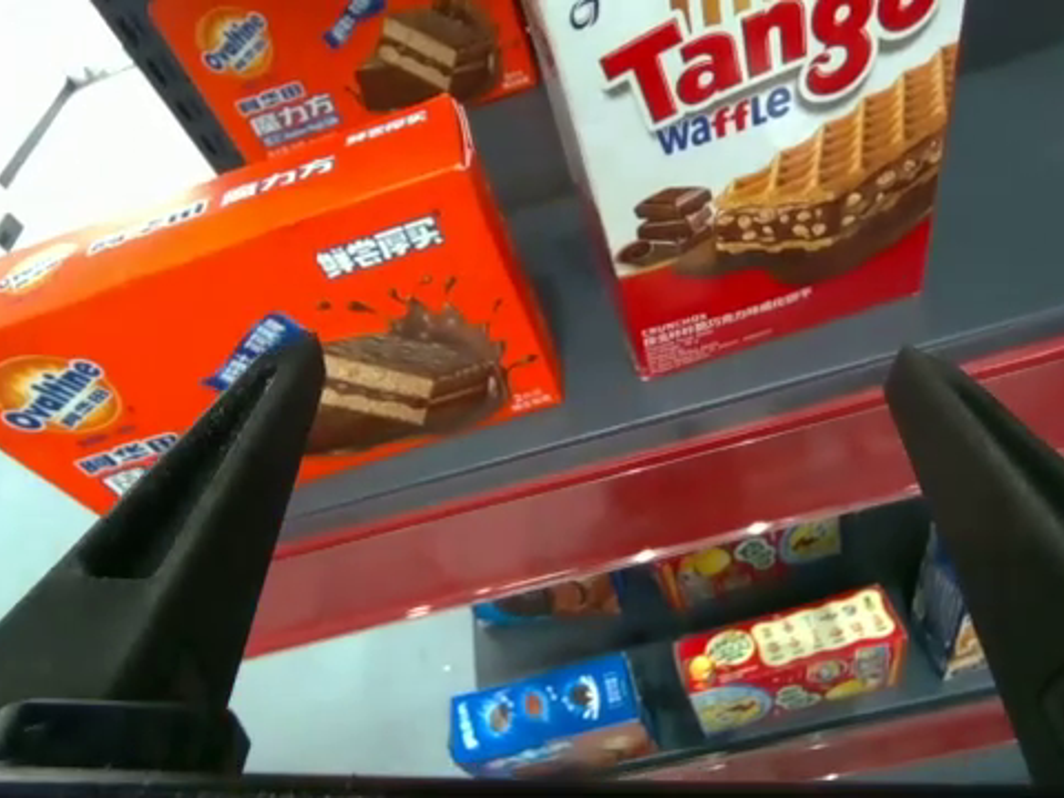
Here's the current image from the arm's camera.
Suppose a half-photo thumbnail must exclude the red box at (821, 652). Which half, right or left, should it show?
Answer:
left
If every pixel's y were replaced by height minus y, which side would the red box at (821, 652) land on, left or right?
Answer:
right
